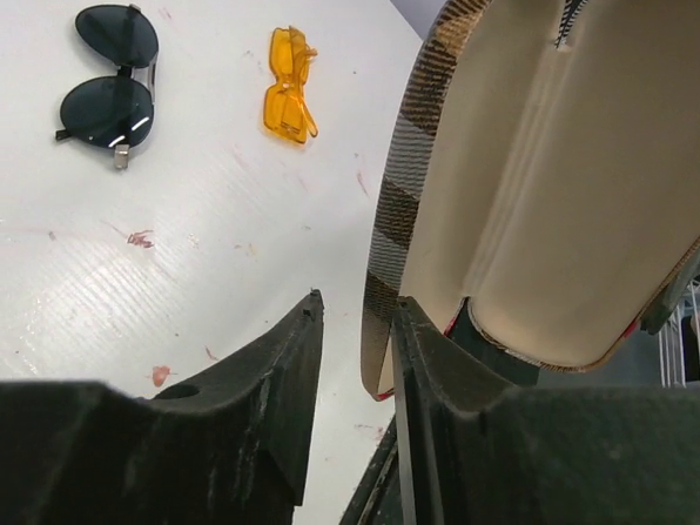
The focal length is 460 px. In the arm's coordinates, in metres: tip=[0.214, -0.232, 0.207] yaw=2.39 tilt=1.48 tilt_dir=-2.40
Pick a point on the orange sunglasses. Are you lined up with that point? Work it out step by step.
Orange sunglasses: pixel (291, 99)
Spot straight below the gripper: (359, 306)
Gap right in the picture ≈ 0.033 m (as if seen from straight overhead; perspective puts the point's pixel left of the landing spot)
Gap up in the picture ≈ 0.300 m
Picture right, in the arm's axes = (cos(yaw), sin(yaw)) = (cos(2.39), sin(2.39)) = (-0.731, 0.683)
Picture up, in the arm's axes = (-sin(yaw), cos(yaw)) = (-0.683, -0.731)
Move = gap right * picture right + gap up * picture up = 0.033 * (-0.731, 0.683) + 0.300 * (-0.683, -0.731) = (-0.229, -0.197) m
Goal = tip + move = (0.214, -0.232) + (-0.229, -0.197) = (-0.015, -0.429) m
Length of the move = sqrt((-0.229)^2 + (-0.197)^2) = 0.302 m
Lined up (within 0.02 m)? 0.302 >= 0.02, so no
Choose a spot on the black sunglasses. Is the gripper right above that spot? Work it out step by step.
Black sunglasses: pixel (113, 85)
Spot straight below the gripper: (359, 306)
Gap right in the picture ≈ -0.103 m
Gap up in the picture ≈ 0.211 m
Picture right, in the arm's axes = (cos(yaw), sin(yaw)) = (cos(2.39), sin(2.39)) = (-0.731, 0.683)
Picture up, in the arm's axes = (-sin(yaw), cos(yaw)) = (-0.683, -0.731)
Move = gap right * picture right + gap up * picture up = -0.103 * (-0.731, 0.683) + 0.211 * (-0.683, -0.731) = (-0.069, -0.225) m
Goal = tip + move = (0.214, -0.232) + (-0.069, -0.225) = (0.145, -0.457) m
Length of the move = sqrt((-0.069)^2 + (-0.225)^2) = 0.235 m
Lined up (within 0.02 m)? 0.235 >= 0.02, so no
